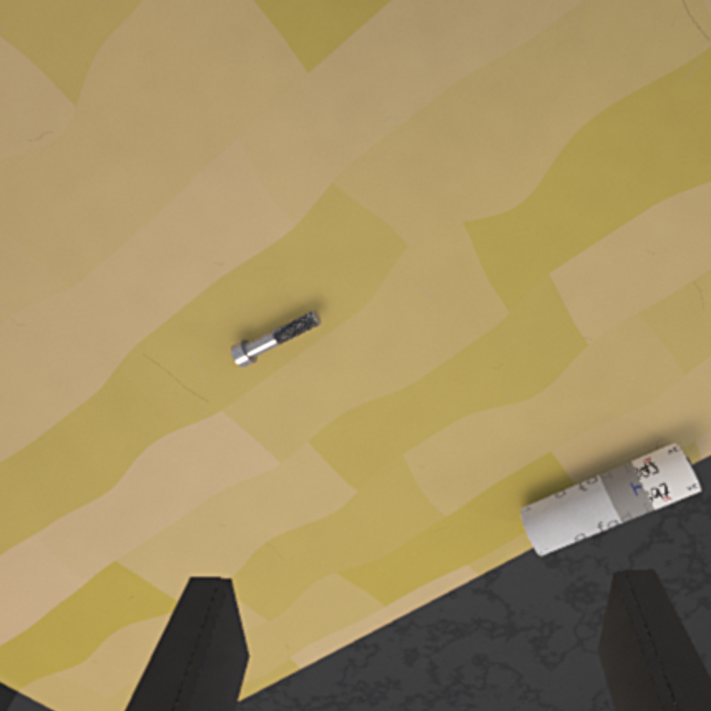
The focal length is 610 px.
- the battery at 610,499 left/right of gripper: Right
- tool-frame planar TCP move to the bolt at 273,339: Left by 5.2 cm; up by 0.1 cm
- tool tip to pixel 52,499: 21.2 cm
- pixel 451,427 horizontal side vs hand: Right
